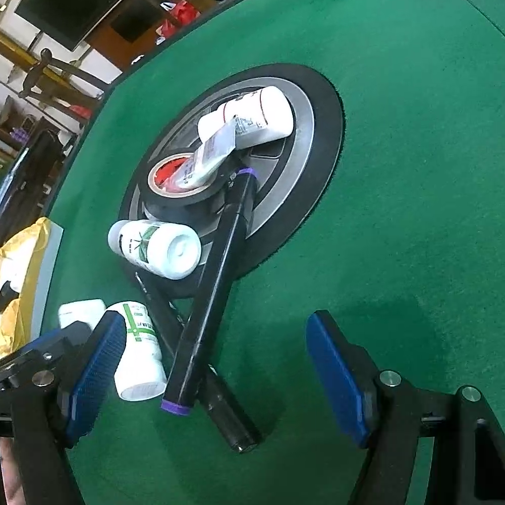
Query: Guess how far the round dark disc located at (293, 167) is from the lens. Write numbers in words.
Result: Eighteen centimetres.
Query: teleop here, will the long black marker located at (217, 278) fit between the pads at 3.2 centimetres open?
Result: Yes.
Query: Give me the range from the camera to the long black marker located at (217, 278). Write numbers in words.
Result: Fifteen centimetres.
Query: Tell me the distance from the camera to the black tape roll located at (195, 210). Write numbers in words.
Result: Eighteen centimetres.
